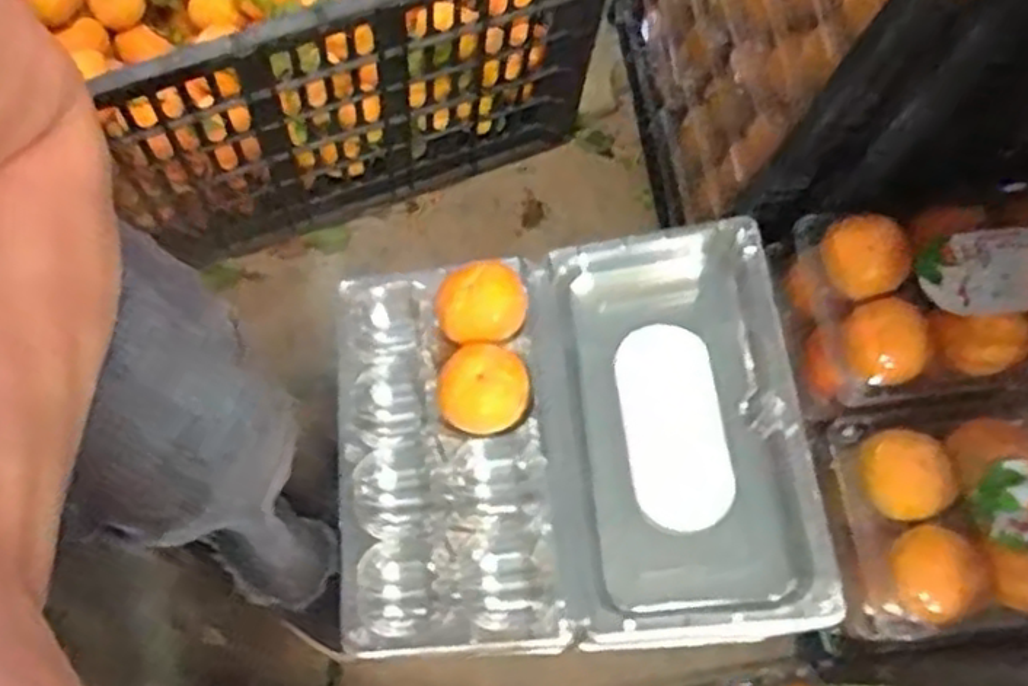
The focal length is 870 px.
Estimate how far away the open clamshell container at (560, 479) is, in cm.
57.1
